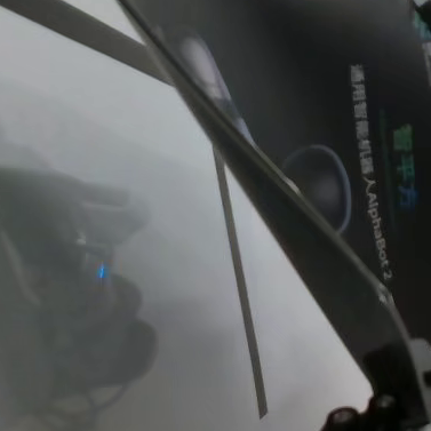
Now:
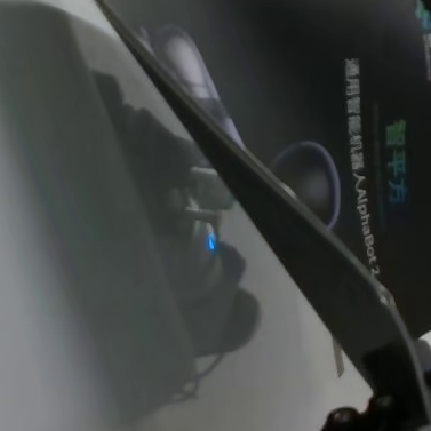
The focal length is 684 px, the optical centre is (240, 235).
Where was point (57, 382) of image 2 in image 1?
out of view
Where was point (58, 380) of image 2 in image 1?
out of view
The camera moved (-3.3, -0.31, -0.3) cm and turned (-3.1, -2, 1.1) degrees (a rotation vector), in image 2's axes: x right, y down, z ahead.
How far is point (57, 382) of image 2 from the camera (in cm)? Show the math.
In image 1: out of view, so can't triangulate
Depth by eye ≈ 19.0 cm
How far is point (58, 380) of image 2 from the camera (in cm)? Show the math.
In image 1: out of view, so can't triangulate
Depth by eye ≈ 19.0 cm
